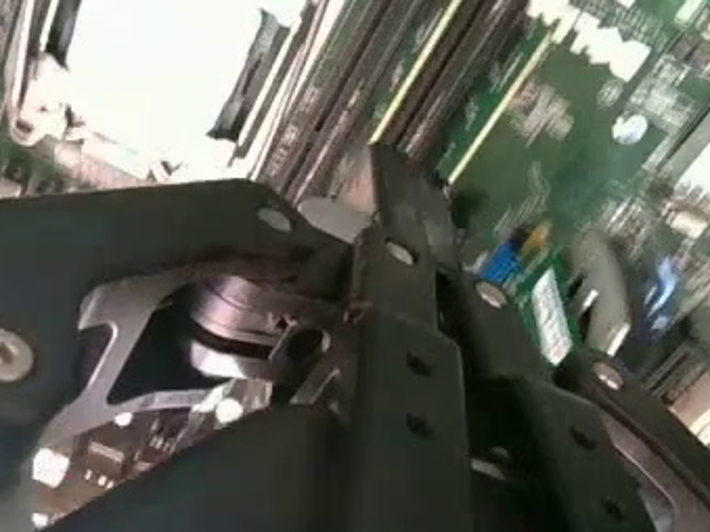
spatial distance the surface at (x=166, y=350) to the surface at (x=174, y=36) (cm) = 12.5
camera range to the surface at (x=174, y=36) (cm) = 21.1
the surface at (x=15, y=170) vs the surface at (x=218, y=507) depth delta (cm) = 17.0
the surface at (x=271, y=197) distance from lens (cm) = 12.7
the surface at (x=279, y=147) distance from lens (cm) = 23.2
farther target (the surface at (x=604, y=298), the surface at (x=166, y=350)) = surface at (x=604, y=298)
